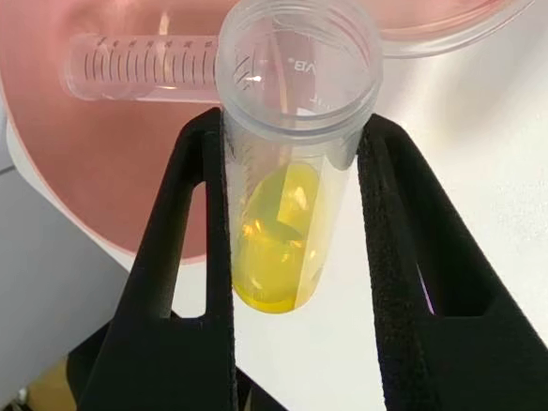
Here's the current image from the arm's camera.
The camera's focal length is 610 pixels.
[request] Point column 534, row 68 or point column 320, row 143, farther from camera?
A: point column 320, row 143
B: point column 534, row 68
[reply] B
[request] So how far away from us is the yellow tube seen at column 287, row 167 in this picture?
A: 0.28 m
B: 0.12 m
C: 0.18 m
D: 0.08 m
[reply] B
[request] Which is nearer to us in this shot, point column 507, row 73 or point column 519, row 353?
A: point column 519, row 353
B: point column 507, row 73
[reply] A
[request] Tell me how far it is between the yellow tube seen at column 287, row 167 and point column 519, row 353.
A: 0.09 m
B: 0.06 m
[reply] B
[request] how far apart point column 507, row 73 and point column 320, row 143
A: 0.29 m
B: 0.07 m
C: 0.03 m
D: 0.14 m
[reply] D
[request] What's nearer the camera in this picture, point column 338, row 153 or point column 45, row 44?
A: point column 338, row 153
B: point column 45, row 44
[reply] A
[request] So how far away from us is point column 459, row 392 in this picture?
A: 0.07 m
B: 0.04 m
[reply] A
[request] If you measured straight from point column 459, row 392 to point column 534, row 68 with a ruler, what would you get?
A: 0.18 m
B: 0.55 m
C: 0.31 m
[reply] A
